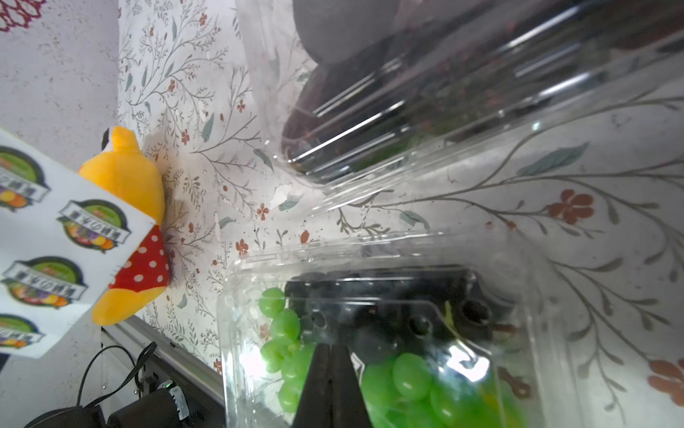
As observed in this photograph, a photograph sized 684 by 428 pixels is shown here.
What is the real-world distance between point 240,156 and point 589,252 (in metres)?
0.264

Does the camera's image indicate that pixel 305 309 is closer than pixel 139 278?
Yes

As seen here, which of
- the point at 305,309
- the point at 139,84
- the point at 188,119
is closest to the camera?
the point at 305,309

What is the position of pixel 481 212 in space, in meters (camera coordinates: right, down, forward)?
(0.077, -0.001, 0.146)

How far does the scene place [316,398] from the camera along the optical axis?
68mm

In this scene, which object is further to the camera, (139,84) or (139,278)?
(139,84)

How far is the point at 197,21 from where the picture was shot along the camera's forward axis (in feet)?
0.972

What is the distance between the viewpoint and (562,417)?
12.7cm

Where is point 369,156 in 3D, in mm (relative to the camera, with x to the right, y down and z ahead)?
(11, -21, 101)

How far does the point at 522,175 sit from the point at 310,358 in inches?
5.87

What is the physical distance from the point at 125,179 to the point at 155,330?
21.5 centimetres

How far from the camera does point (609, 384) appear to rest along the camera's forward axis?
119mm

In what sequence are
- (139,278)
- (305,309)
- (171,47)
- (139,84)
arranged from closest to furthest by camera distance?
(305,309) → (139,278) → (171,47) → (139,84)

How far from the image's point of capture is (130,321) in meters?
0.414

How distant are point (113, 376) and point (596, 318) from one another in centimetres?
65.8

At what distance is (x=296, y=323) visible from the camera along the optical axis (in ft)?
0.532

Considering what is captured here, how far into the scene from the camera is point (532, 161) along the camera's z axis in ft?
0.439

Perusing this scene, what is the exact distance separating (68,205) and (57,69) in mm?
551

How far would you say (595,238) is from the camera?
122mm

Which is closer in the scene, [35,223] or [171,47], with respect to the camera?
[35,223]

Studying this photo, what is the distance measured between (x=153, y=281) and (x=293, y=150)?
298 mm

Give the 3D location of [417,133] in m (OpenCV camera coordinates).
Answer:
(0.027, -0.027, 0.095)

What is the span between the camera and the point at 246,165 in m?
0.250
